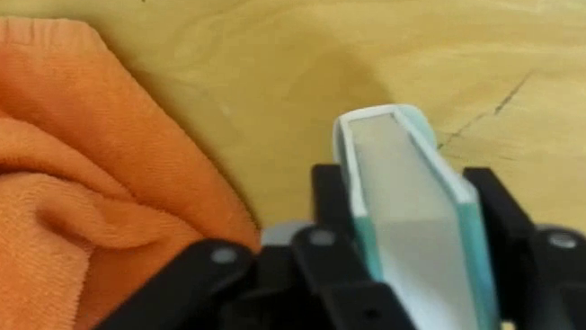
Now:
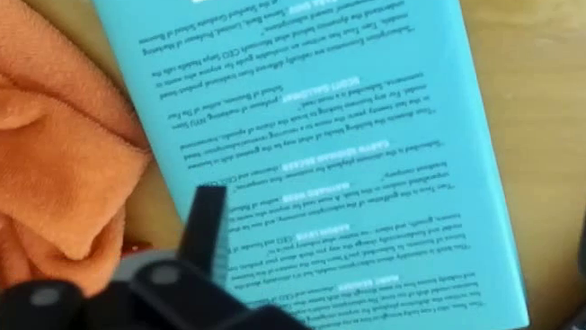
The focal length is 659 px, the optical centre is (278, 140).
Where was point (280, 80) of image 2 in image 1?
moved
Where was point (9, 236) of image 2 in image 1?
out of view
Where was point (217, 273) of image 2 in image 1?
on the gripper
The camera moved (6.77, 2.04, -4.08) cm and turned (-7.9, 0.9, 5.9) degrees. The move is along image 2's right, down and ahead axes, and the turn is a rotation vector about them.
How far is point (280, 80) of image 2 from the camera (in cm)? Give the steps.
Match in image 1: it moved, so can't triangulate
Estimated depth ≈ 30.2 cm
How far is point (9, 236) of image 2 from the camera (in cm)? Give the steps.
Match in image 1: out of view, so can't triangulate
Estimated depth ≈ 35.2 cm
